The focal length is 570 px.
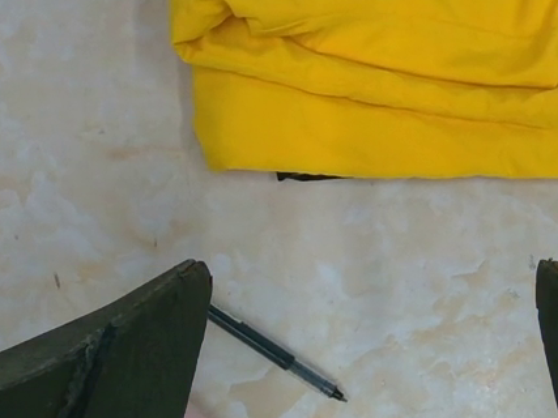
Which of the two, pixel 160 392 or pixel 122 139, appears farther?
pixel 122 139

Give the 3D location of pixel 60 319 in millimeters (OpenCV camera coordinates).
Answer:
(-119, 61, 336)

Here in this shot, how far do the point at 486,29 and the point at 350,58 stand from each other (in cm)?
9.8

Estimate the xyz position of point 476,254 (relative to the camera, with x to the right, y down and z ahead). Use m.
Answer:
(0.128, 0.030, 0.353)

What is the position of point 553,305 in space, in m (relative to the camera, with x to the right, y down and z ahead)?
(0.065, 0.023, 0.125)

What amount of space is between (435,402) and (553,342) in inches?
8.78

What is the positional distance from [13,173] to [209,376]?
0.541 feet

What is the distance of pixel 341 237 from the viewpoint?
0.353 meters

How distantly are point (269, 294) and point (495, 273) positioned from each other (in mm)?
145

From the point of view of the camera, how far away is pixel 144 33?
0.382 meters

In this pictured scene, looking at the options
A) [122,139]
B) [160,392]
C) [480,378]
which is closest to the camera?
[160,392]

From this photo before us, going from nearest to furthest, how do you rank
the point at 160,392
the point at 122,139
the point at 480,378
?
the point at 160,392 → the point at 480,378 → the point at 122,139

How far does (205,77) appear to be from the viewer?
34.3cm

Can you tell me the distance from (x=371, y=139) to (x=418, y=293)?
0.330 feet

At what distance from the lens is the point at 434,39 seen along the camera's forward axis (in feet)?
1.146

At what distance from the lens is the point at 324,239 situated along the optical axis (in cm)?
35.2

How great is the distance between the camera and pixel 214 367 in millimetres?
332

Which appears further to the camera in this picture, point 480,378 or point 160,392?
point 480,378

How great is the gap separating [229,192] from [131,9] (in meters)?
0.140

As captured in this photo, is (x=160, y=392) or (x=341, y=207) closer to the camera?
(x=160, y=392)

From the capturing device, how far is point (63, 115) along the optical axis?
36.6 centimetres

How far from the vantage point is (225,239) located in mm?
350

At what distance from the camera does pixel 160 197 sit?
35.5 cm
